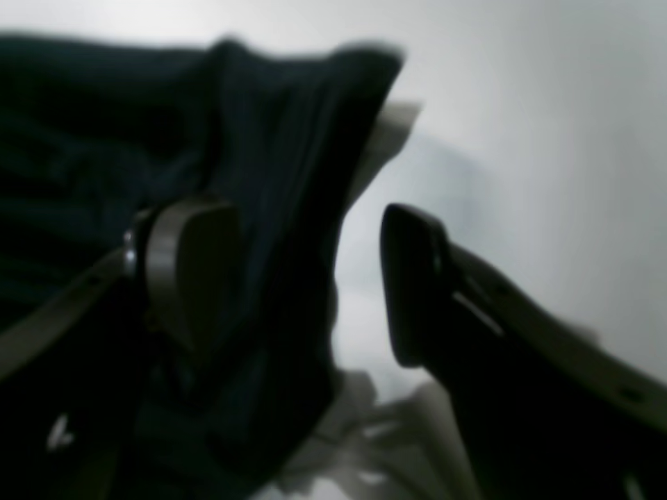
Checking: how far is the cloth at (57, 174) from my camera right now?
16.8 cm.
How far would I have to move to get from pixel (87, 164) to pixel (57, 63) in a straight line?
5.3 cm.
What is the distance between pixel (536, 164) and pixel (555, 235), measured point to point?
3.0 cm.
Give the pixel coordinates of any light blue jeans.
Not in view.
